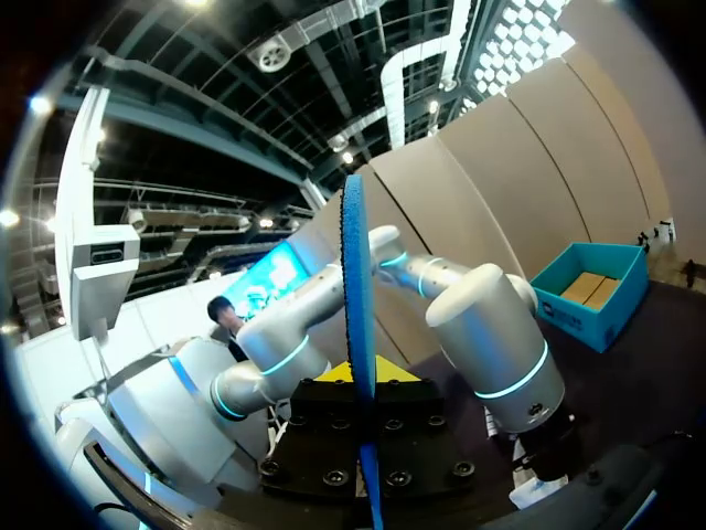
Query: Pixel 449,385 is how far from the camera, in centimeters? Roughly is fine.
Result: Roughly 71 centimeters.
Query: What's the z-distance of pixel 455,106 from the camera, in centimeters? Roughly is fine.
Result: Roughly 481 centimeters.
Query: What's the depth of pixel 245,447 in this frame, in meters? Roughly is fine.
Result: Roughly 0.35 meters.
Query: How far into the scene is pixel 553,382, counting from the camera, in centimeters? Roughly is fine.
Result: Roughly 16 centimeters.
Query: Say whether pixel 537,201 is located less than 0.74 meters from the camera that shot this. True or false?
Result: False.
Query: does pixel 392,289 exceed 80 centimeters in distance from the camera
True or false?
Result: True.
